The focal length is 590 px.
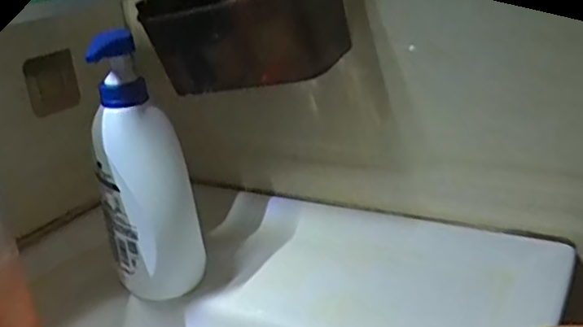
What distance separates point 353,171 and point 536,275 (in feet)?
0.595

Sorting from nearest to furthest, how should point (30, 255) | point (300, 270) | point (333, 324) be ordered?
point (333, 324), point (300, 270), point (30, 255)

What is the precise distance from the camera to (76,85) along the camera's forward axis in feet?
1.931

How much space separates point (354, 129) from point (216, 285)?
0.186m

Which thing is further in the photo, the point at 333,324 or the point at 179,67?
the point at 179,67

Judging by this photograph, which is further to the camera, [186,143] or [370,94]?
[186,143]

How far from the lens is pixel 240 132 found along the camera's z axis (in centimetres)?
60.7

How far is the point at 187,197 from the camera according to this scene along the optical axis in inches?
18.83

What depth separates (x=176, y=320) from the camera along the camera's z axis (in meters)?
0.506

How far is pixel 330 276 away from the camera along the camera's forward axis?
1.609 feet

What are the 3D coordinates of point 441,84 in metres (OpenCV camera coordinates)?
(0.127, -0.067, 0.502)

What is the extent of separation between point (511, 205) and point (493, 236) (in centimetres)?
2.9

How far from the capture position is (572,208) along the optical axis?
1.491 ft

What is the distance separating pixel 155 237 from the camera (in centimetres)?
46.2

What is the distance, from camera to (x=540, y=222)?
1.571ft

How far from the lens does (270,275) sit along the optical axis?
0.501 m

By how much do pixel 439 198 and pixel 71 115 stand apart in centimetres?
38.4

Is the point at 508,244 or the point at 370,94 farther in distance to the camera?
the point at 370,94

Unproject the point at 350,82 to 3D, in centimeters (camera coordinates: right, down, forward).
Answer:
(5.3, -7.3, 53.4)

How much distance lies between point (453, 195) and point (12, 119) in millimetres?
456

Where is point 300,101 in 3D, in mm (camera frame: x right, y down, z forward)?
(9, -59, 565)

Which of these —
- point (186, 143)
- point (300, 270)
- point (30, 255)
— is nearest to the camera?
point (300, 270)

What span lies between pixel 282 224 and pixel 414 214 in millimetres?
126
